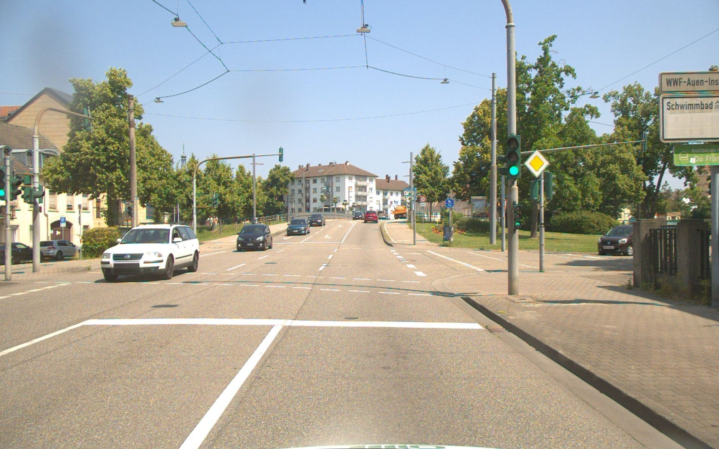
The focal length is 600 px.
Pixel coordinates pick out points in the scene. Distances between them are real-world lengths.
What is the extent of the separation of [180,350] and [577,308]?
6698mm

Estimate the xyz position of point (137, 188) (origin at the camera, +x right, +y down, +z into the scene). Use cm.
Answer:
(-1463, -200, 3877)

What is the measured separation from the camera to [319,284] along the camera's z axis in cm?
1515

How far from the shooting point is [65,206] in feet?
174

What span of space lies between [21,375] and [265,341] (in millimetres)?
2749

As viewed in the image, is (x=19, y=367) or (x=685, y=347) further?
(x=685, y=347)

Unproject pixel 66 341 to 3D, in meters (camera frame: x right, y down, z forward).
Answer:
(-3.86, 1.48, 7.81)

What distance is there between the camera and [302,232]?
55.5 meters

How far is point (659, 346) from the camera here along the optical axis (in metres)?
7.30

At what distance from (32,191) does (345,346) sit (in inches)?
650

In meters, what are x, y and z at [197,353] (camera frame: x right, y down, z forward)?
(-1.93, 1.46, 6.98)

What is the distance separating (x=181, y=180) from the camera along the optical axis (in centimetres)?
4824

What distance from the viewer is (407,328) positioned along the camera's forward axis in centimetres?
898

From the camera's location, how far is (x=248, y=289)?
13816 millimetres

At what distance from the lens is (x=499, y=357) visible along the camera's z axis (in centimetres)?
706

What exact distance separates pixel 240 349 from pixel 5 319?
16.3ft

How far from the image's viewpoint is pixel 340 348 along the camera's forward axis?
737 centimetres

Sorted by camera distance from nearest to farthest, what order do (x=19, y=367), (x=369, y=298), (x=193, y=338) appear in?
1. (x=19, y=367)
2. (x=193, y=338)
3. (x=369, y=298)

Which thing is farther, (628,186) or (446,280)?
(628,186)

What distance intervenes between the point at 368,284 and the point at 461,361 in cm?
866

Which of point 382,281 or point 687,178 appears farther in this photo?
point 687,178

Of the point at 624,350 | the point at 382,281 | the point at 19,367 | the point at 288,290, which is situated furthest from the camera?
the point at 382,281

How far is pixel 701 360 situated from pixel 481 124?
73.8 metres
